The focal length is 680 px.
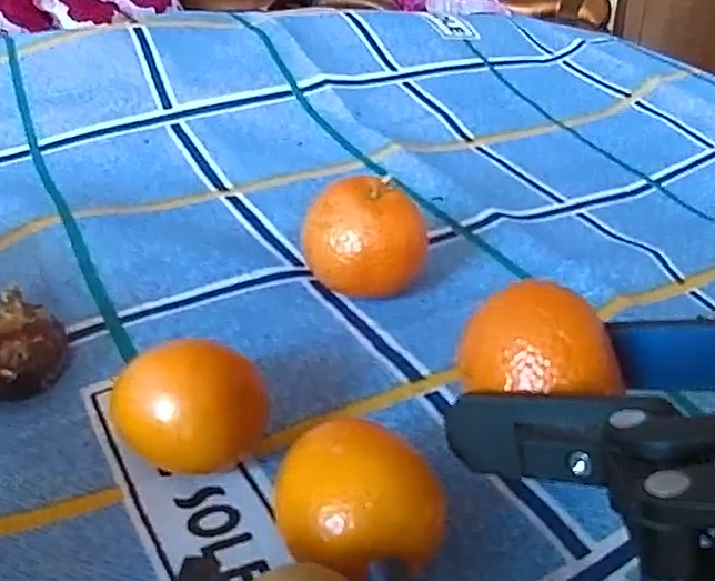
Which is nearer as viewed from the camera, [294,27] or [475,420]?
[475,420]

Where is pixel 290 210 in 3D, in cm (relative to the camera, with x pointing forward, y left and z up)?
(30.7, 3.0, 3.7)

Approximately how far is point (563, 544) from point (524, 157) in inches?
10.59

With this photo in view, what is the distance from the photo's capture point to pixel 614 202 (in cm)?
35.0

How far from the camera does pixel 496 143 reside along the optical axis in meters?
0.395

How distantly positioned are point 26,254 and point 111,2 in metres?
2.700

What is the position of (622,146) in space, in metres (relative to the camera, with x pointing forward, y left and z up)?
(0.409, -0.170, 0.097)

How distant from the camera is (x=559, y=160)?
38.5 centimetres

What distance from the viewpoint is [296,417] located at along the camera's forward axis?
0.632 feet

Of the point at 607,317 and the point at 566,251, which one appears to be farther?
the point at 566,251

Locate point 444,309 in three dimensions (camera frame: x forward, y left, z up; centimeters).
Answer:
(24.8, -3.2, -0.7)

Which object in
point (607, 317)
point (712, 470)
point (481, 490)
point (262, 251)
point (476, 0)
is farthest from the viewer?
point (476, 0)

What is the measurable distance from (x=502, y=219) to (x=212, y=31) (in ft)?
0.739

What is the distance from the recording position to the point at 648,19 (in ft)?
12.216

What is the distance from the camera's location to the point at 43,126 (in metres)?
0.333

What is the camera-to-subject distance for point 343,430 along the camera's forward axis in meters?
0.145

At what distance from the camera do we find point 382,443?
142 millimetres

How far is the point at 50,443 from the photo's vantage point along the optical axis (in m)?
0.174

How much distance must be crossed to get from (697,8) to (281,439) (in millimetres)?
4420

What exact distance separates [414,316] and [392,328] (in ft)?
0.038

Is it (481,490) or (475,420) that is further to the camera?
(481,490)

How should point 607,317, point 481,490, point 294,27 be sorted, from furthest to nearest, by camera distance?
point 294,27 > point 607,317 > point 481,490

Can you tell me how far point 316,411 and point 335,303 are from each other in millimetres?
59
